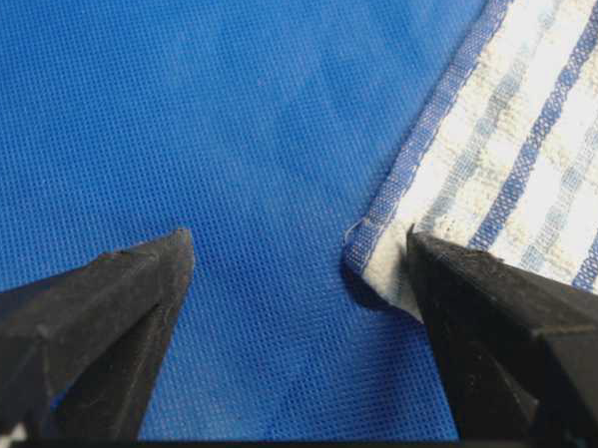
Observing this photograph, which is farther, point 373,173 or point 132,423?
point 373,173

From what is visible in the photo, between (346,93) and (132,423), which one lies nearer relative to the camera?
(132,423)

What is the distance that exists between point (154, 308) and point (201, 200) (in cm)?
4.2

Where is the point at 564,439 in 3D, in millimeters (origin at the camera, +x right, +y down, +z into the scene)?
(36, 29, 85)

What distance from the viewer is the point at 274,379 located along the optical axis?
0.164 metres

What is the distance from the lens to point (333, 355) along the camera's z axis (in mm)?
166

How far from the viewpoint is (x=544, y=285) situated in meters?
0.116

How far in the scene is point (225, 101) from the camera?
17.9 cm

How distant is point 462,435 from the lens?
126mm

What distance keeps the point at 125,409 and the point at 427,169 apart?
9.8 centimetres

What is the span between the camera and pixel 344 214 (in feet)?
0.571

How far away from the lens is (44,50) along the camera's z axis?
0.589 feet

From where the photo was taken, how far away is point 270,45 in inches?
7.24

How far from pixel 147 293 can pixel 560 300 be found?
3.08 inches

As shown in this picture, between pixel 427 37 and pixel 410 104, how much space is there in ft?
0.074

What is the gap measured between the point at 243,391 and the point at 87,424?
0.048 m

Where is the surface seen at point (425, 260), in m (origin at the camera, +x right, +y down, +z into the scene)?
(0.029, 0.008, 0.146)

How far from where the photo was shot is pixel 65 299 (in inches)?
4.23

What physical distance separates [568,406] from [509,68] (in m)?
0.118

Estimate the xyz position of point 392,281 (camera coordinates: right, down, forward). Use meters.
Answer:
(0.024, 0.015, 0.165)
